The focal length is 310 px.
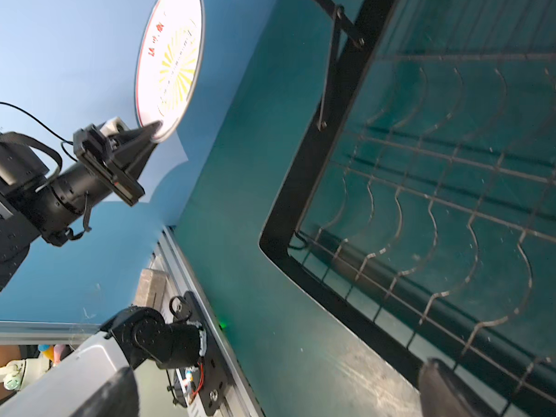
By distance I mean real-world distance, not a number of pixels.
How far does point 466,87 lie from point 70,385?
0.540 m

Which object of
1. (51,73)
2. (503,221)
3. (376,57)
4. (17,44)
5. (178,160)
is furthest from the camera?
(178,160)

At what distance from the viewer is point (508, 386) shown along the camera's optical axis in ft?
0.773

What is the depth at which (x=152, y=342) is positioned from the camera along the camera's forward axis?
1.458ft

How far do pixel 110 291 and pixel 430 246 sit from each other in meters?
0.750

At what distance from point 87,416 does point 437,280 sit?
283 mm

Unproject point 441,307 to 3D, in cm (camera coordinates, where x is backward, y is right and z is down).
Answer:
(-27.9, 14.3, 8.1)

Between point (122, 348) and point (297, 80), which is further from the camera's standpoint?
point (297, 80)

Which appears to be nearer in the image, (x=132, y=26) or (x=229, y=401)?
(x=229, y=401)

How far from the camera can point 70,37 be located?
0.523 m

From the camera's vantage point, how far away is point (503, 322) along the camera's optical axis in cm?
24.5

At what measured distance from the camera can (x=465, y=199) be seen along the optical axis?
281 millimetres

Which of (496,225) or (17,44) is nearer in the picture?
(496,225)

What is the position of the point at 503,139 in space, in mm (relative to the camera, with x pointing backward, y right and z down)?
(-270, 192, -55)

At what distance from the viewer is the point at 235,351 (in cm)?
46.9

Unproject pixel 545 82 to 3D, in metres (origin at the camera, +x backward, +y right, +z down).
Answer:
(-0.258, 0.217, -0.096)

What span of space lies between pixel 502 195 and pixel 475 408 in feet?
0.799

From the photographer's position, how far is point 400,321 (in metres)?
0.301

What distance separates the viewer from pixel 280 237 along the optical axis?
383 millimetres

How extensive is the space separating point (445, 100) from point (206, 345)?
461 millimetres

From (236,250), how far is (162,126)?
22.5cm

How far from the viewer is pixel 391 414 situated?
290 millimetres

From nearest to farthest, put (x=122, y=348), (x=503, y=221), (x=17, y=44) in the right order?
(x=503, y=221) → (x=122, y=348) → (x=17, y=44)
